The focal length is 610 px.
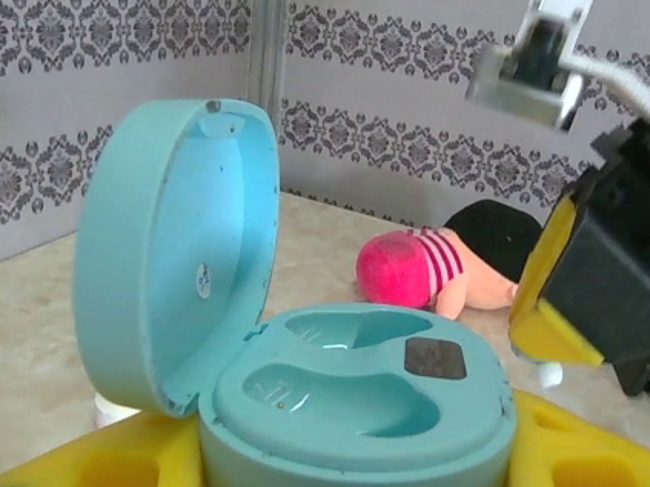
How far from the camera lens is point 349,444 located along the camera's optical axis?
0.063 meters

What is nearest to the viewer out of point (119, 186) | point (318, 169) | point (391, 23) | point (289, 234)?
point (119, 186)

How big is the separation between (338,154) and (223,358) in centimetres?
78.4

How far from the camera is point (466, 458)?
6.4 cm

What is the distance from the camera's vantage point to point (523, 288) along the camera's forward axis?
0.877 feet

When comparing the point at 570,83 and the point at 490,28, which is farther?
the point at 490,28

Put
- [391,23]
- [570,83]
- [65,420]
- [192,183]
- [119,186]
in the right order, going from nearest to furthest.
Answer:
[119,186], [192,183], [570,83], [65,420], [391,23]

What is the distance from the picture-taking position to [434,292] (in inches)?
20.86

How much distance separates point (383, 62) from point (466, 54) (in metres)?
0.111

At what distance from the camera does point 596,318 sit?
0.214m

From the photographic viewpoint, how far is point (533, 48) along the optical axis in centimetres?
20.1

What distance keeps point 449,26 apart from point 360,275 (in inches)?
14.49

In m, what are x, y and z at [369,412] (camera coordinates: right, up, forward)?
(0.006, -0.022, 0.079)

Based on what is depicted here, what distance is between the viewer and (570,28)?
0.641ft

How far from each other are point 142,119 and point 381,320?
0.180ft

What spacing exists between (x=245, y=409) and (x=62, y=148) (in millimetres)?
595

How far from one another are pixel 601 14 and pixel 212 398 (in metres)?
0.714

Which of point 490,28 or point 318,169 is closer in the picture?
point 490,28

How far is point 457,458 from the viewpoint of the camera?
0.064m

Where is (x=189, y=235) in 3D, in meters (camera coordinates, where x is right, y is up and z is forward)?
(-0.020, 0.001, 0.090)

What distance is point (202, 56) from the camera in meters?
0.748

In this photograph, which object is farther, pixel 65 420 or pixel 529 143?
pixel 529 143

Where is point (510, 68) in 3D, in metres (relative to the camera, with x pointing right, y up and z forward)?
(0.065, 0.062, 0.207)
